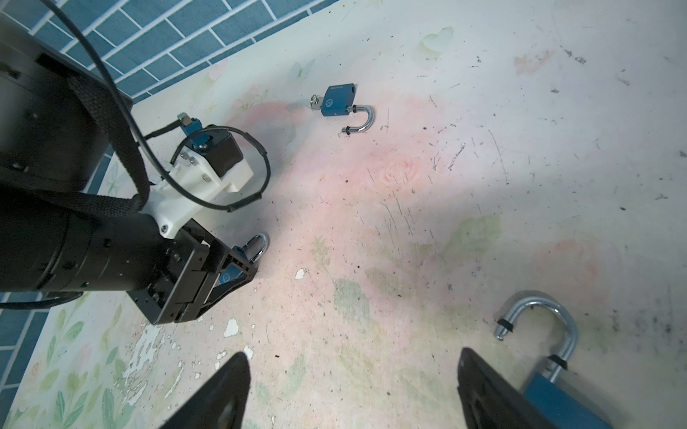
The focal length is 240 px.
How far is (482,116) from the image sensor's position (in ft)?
0.74

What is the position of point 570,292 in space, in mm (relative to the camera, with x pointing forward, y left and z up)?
(163, -149, -42)

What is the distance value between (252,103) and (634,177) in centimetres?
44.6

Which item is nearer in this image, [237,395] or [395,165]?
[237,395]

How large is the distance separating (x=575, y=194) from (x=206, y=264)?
0.30 meters

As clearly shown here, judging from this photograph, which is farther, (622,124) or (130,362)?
(130,362)

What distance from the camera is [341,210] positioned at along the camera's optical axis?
10.17 inches

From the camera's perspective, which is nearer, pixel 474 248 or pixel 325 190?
pixel 474 248

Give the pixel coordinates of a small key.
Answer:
(315,102)

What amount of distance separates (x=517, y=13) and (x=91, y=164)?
36.9cm

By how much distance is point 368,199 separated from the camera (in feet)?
0.82

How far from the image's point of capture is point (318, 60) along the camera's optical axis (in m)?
0.35

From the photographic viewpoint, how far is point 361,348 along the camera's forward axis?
20.7cm

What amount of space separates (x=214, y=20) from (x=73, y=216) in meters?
0.45

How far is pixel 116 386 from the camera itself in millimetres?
319

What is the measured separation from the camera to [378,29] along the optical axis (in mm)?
323

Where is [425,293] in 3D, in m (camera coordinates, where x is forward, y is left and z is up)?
(0.200, -0.063, -0.053)

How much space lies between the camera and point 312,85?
34.2cm
